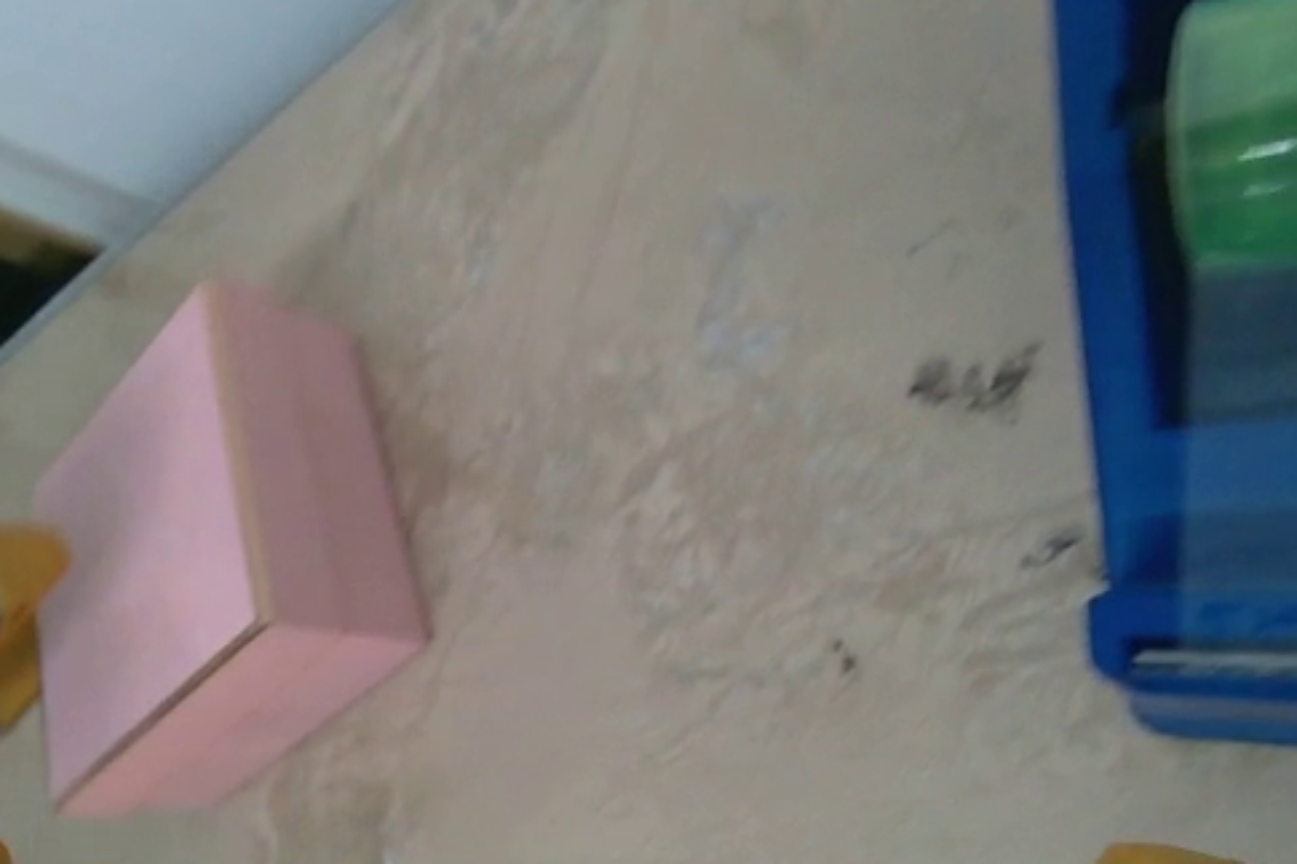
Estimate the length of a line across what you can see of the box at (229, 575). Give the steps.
Actual span ≈ 19.4 cm
Edge pixels: (211, 284), (242, 783)
Span in pixels = √((242 - 211)² + (783 - 284)²) = 500 px
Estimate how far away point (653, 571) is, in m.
0.310
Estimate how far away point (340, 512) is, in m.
0.372
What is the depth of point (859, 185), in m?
0.288
